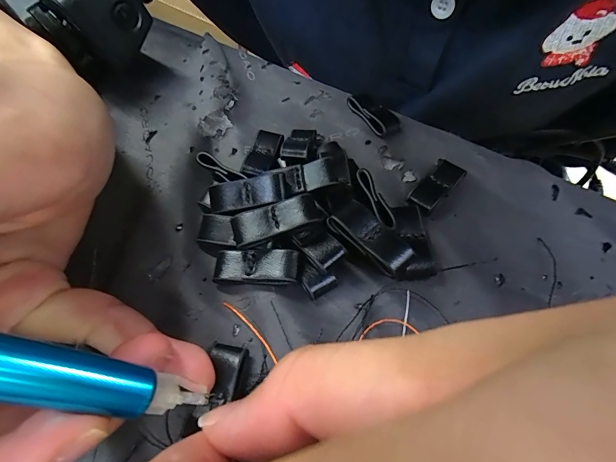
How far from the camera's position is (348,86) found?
236 millimetres

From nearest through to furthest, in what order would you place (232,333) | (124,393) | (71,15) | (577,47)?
(124,393) → (232,333) → (71,15) → (577,47)

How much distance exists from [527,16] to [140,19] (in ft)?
0.584

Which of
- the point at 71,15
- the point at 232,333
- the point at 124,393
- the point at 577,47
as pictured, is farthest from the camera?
the point at 577,47

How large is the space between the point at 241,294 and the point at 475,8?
0.182 metres

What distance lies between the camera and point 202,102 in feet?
0.526

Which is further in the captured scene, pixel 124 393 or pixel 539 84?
pixel 539 84

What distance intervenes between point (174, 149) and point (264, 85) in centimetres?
6.2

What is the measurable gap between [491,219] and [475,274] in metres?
0.029

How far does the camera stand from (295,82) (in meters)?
0.178

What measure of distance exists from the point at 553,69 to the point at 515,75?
1.8 cm

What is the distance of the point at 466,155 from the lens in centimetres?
15.1

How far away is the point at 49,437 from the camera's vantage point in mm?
63

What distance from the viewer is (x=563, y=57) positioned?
0.174m

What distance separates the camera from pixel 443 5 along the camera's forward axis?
18.6cm

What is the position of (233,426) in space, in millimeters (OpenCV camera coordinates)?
(-14, 36, 64)

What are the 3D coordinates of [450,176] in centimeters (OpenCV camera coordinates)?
(5.6, -2.2, 13.9)

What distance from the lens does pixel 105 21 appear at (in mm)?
150

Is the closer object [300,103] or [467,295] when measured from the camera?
[467,295]

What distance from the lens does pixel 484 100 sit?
0.652ft

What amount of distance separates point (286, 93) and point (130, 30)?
0.074m

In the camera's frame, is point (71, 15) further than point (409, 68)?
No

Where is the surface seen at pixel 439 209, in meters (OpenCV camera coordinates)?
(0.049, -0.008, 0.131)
